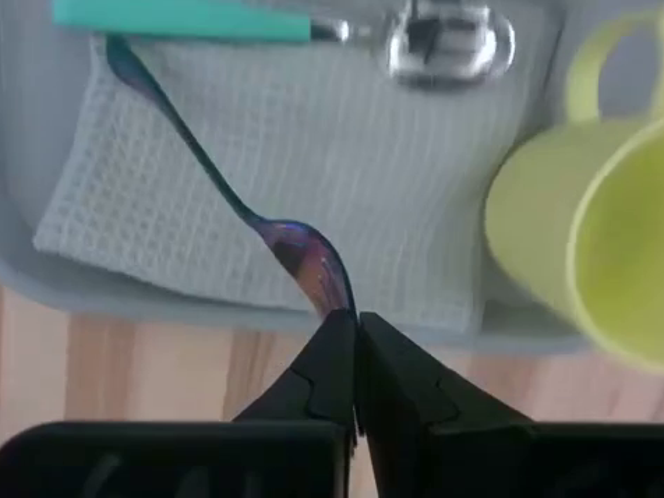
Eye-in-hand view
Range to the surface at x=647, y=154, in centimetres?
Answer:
16.9 centimetres
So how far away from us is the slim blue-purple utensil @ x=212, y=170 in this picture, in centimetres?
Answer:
20.2 centimetres
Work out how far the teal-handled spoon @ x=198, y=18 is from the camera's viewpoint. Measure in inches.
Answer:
7.6 inches
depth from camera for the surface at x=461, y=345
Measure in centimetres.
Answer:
22.6 centimetres
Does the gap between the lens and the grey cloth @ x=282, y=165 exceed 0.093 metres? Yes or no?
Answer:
Yes
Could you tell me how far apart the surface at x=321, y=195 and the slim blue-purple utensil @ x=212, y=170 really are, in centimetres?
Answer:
5.1 centimetres
